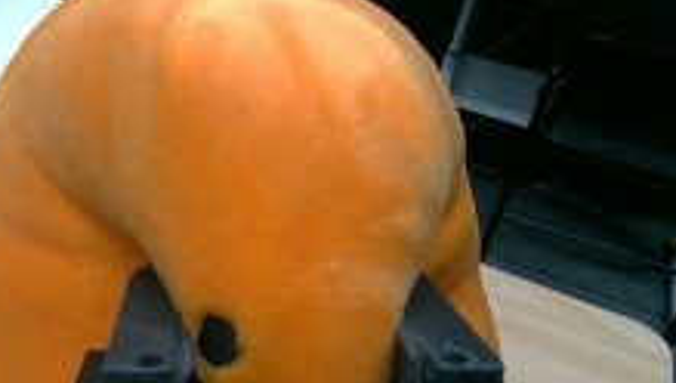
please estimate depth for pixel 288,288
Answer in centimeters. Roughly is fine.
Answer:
7 centimeters
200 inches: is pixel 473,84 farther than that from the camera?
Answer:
Nope
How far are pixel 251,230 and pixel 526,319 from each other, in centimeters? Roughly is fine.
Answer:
40 centimeters
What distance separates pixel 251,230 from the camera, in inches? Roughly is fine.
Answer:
3 inches
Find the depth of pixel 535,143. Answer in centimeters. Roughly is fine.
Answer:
148 centimeters
